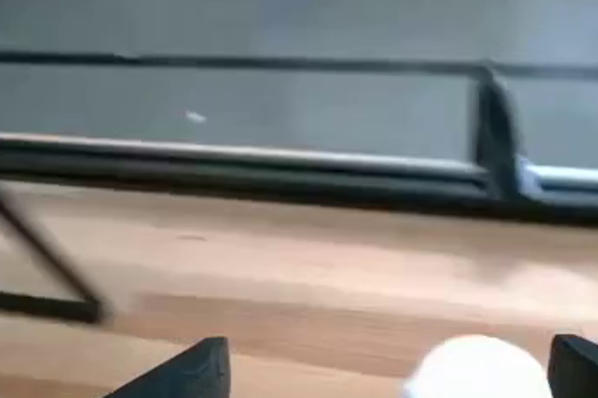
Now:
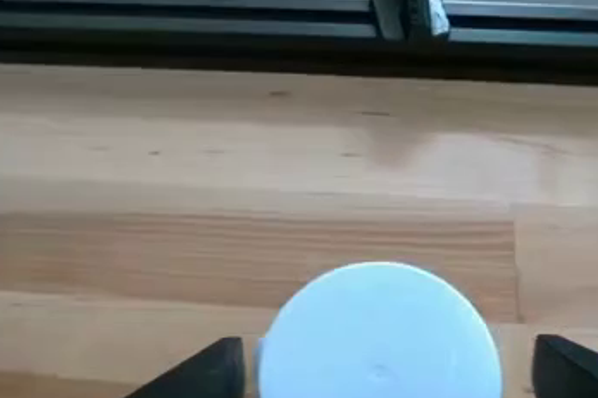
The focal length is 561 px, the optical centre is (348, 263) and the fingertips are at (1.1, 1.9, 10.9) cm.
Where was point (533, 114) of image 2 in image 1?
out of view
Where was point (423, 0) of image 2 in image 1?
[518, 172]
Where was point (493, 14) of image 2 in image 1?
[575, 185]
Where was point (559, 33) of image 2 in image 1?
out of view
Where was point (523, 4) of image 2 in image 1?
out of view
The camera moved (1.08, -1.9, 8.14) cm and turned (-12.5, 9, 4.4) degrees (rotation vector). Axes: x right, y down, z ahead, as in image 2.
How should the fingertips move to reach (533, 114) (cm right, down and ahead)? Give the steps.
Same point in image 1: out of view, so can't triangulate
Estimated depth: about 21.1 cm
Right of the camera = (x - centre x) * depth / focal length = (533 - 348) * 21.1 / 561 = 7.0 cm
Down from the camera = (y - centre y) * depth / focal length = (114 - 263) * 21.1 / 561 = -5.6 cm
From the fingertips = (right, down, depth) - fingertips = (7.0, -5.6, 21.1) - (1.1, 1.9, 10.9) = (5.9, -7.5, 10.2) cm
Is that point where the fingertips would close? no
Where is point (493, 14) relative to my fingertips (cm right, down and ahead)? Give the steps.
Same point in image 1: (575, 185)
Lens distortion: small
With the camera's turn undone = (575, 185) rotated by (12.5, -9, -4.4) degrees = (476, 47)
Disparity in y = 47 - 14 = 33 px
Pixels from centre = 47 - 263 = -216 px
Depth = (focal length * move down - pixels from centre * move ahead) / disparity = (561 * (-1.9) - (-216) * 8.14) / 33 = (-1065.9 - (-1758.24)) / 33 = 692.34 / 33 = 21.0 cm
Right of the camera: about 5.5 cm
Down from the camera: about -9.4 cm
From the fingertips = (right, down, depth) - fingertips = (5.5, -9.4, 21.0) - (1.1, 1.9, 10.9) = (4.4, -11.3, 10.1) cm
Is that point where the fingertips would close? no
